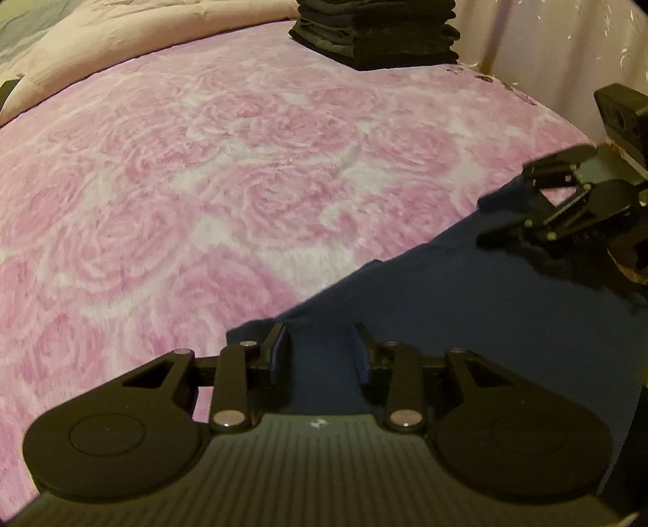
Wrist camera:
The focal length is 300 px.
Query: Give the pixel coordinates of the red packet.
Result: Not in view.
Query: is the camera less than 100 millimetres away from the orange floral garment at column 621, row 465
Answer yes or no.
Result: Can't see any orange floral garment.
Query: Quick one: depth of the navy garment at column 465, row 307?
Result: 192 millimetres.
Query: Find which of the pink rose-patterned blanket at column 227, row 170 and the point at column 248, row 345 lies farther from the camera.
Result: The pink rose-patterned blanket at column 227, row 170.
